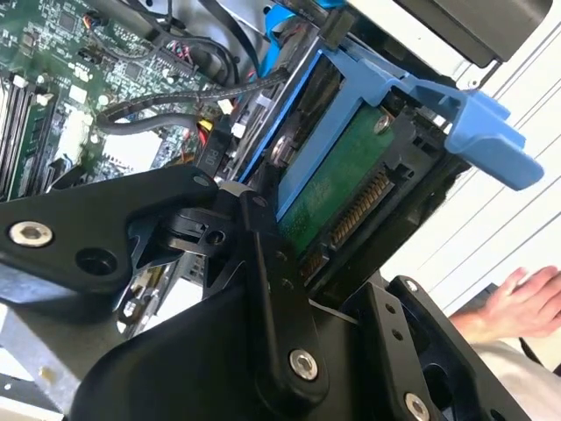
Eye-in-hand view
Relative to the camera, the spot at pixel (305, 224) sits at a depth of 11.4 centimetres.
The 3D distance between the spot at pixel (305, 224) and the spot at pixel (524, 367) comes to 75.0 centimetres.
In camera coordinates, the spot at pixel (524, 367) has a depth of 64.0 centimetres.
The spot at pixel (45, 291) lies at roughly 6.1 centimetres from the camera.
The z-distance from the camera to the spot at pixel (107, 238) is 7.3 centimetres.
